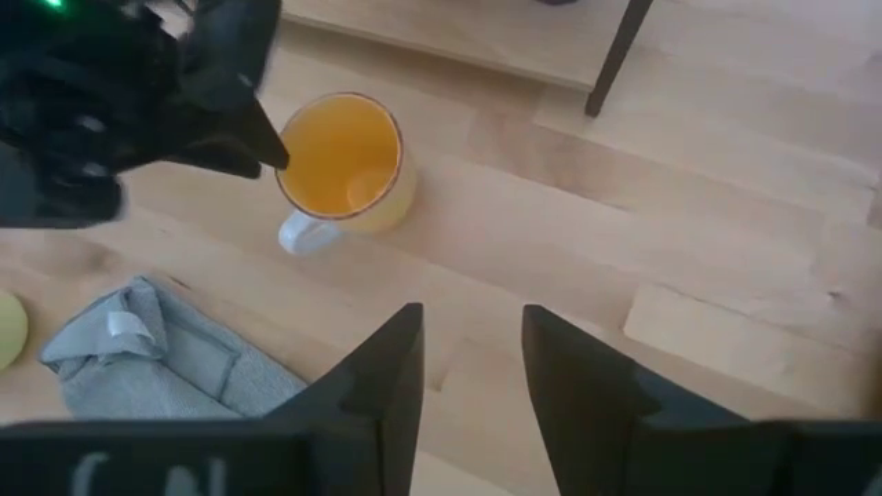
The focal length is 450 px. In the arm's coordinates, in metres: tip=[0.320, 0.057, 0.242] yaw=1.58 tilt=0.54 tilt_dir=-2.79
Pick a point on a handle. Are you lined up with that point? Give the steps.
Handle: pixel (308, 233)
Spot straight below the gripper: (514, 318)
Offset right in the image ≈ -0.140 m
Offset up in the image ≈ 0.059 m
Image right, in the arm's axes = (cos(yaw), sin(yaw)) = (cos(1.58), sin(1.58)) = (-0.009, 1.000)
Image up, in the arm's axes = (-sin(yaw), cos(yaw)) = (-1.000, -0.009)
Move = offset right × image right + offset up × image up = -0.140 × (-0.009, 1.000) + 0.059 × (-1.000, -0.009) = (-0.058, -0.141) m
Target = tip + move = (0.320, 0.057) + (-0.058, -0.141) = (0.262, -0.084) m
Distance to move = √((-0.058)² + (-0.141)²) = 0.152 m
Lined up (within 0.02 m)? 0.152 ≥ 0.02, so no
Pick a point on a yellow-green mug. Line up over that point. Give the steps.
Yellow-green mug: pixel (347, 179)
Spot straight below the gripper: (514, 318)
Offset right in the image ≈ -0.140 m
Offset up in the image ≈ 0.118 m
Image right, in the arm's axes = (cos(yaw), sin(yaw)) = (cos(1.58), sin(1.58)) = (-0.009, 1.000)
Image up, in the arm's axes = (-sin(yaw), cos(yaw)) = (-1.000, -0.009)
Move = offset right × image right + offset up × image up = -0.140 × (-0.009, 1.000) + 0.118 × (-1.000, -0.009) = (-0.117, -0.141) m
Target = tip + move = (0.320, 0.057) + (-0.117, -0.141) = (0.203, -0.084) m
Distance to move = √((-0.117)² + (-0.141)²) = 0.183 m
Lined up before the move (within 0.02 m)? 0.183 ≥ 0.02, so no
